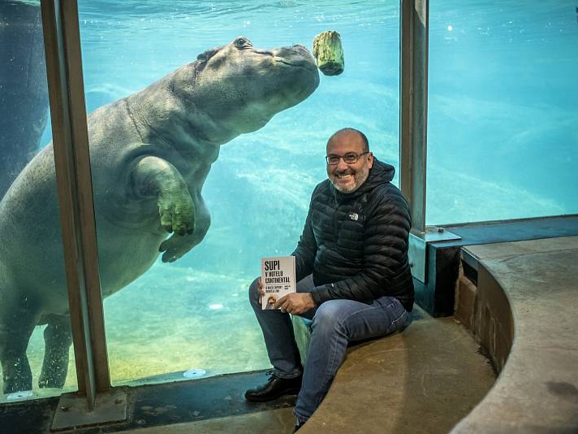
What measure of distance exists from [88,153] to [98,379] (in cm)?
138

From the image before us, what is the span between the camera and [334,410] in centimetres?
236

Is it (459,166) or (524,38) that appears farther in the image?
(459,166)

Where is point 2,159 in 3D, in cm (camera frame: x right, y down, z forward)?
(-171, -34, 331)

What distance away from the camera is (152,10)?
537 cm

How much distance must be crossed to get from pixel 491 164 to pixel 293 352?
42.4m

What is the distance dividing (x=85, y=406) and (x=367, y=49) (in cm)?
431

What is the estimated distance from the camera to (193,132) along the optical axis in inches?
183

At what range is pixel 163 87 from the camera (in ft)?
15.1

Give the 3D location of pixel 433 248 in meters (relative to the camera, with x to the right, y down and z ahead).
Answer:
(0.89, 0.19, 3.40)

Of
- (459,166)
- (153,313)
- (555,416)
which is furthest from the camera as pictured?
(459,166)

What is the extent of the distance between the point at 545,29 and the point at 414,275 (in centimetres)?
1102

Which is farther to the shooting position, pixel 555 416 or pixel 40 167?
pixel 40 167

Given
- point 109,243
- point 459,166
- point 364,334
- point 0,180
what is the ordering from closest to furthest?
point 364,334 < point 0,180 < point 109,243 < point 459,166

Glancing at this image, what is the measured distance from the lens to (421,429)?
86.0 inches

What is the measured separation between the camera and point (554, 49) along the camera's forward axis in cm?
1705

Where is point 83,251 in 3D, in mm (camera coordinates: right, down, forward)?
(-1203, 202, 3241)

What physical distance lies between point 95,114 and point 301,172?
1204cm

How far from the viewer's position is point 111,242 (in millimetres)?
4478

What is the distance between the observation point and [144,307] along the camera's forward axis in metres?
15.9

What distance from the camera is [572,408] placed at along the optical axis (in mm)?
1392

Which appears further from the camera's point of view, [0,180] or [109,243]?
[109,243]

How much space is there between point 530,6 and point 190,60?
7.61 metres
